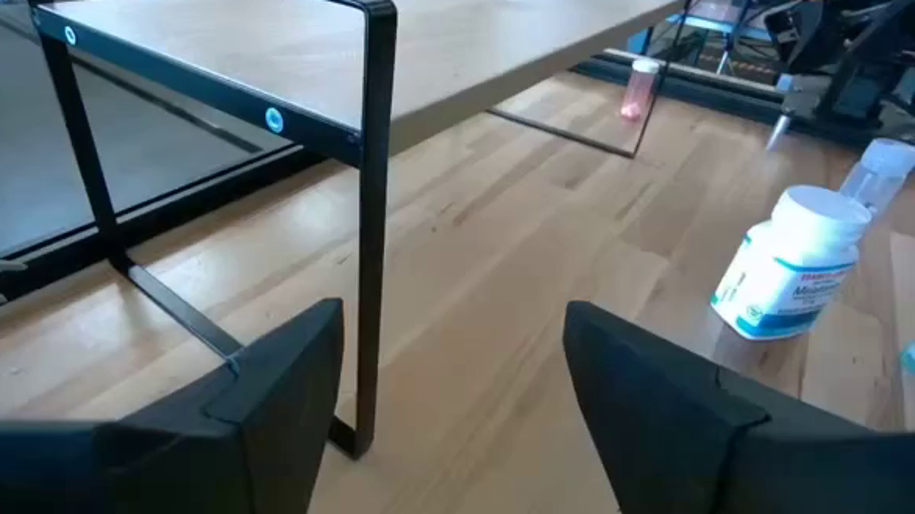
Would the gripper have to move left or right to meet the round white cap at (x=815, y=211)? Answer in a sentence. In the photo, the round white cap at (x=815, y=211) is found to the right of the gripper.
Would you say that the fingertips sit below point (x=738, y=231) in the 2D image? Yes.
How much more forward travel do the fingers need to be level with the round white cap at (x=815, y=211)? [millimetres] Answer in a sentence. In the pointing direction, the distance still to close between the jaws and the round white cap at (x=815, y=211) is 144 millimetres.
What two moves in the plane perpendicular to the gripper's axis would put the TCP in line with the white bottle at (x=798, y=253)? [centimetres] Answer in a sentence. In the gripper's frame, pointing the fingers straight at the white bottle at (x=798, y=253) calls for a shift of 18 centimetres right and 4 centimetres down.
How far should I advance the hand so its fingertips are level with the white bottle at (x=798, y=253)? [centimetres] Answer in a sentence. Along the gripper's pointing direction, the white bottle at (x=798, y=253) lies ahead of the fingertips by 14 centimetres.
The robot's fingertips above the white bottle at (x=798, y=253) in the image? No.
